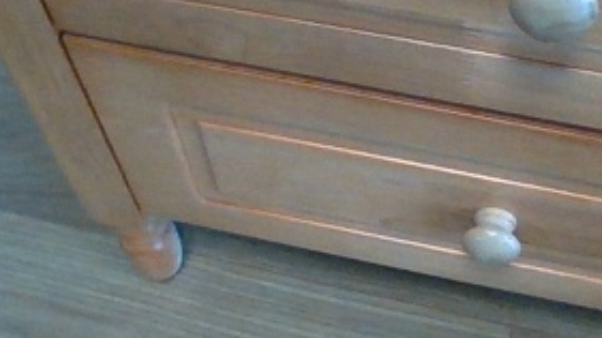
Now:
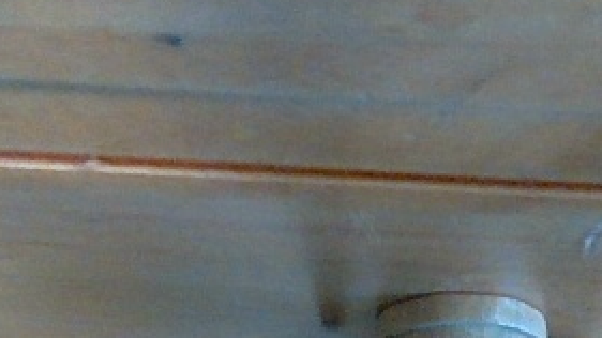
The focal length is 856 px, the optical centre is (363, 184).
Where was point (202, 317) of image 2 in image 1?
out of view
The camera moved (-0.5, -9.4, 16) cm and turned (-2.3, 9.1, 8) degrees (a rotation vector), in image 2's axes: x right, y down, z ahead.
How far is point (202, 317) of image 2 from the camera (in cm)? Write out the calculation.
Match in image 1: out of view, so can't triangulate
Depth: about 9.1 cm
